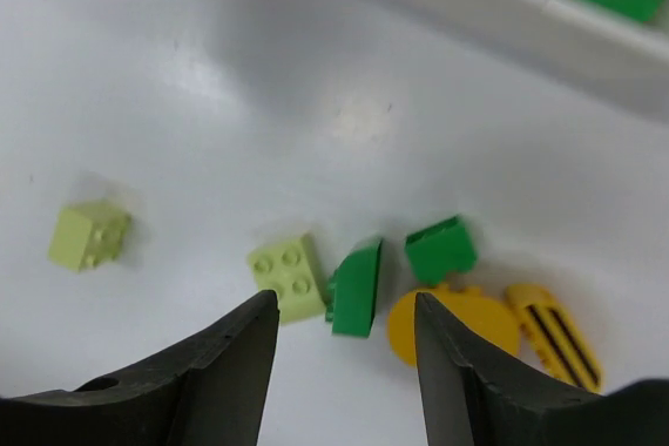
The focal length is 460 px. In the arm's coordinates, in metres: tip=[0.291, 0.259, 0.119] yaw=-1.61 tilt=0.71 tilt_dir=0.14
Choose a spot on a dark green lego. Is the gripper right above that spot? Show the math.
Dark green lego: at (353, 284)
Going straight down, the gripper lands at: (374, 255)
Error right in the picture: about -0.010 m
Error up in the picture: about -0.015 m
Picture right, in the arm's axes = (cos(yaw), sin(yaw)) = (cos(-1.61), sin(-1.61)) = (-0.039, -0.999)
Picture up, in the arm's axes = (-sin(yaw), cos(yaw)) = (0.999, -0.039)
Move = error right * picture right + error up * picture up = -0.010 * (-0.039, -0.999) + (-0.015) * (0.999, -0.039) = (-0.015, 0.011) m
New position = tip + move = (0.291, 0.259) + (-0.015, 0.011) = (0.276, 0.270) m
Distance to move = sqrt((-0.015)^2 + 0.011^2) = 0.019 m
Lined up (within 0.02 m)? 0.019 < 0.02, so yes
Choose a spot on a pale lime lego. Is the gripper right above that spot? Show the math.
Pale lime lego: at (89, 231)
Going straight down, the gripper lands at: (374, 255)
Error right in the picture: about -0.150 m
Error up in the picture: about 0.008 m
Picture right, in the arm's axes = (cos(yaw), sin(yaw)) = (cos(-1.61), sin(-1.61)) = (-0.039, -0.999)
Picture up, in the arm's axes = (-sin(yaw), cos(yaw)) = (0.999, -0.039)
Move = error right * picture right + error up * picture up = -0.150 * (-0.039, -0.999) + 0.008 * (0.999, -0.039) = (0.014, 0.150) m
New position = tip + move = (0.291, 0.259) + (0.014, 0.150) = (0.305, 0.409) m
Distance to move = sqrt(0.014^2 + 0.150^2) = 0.151 m
Lined up (within 0.02 m)? 0.151 >= 0.02, so no
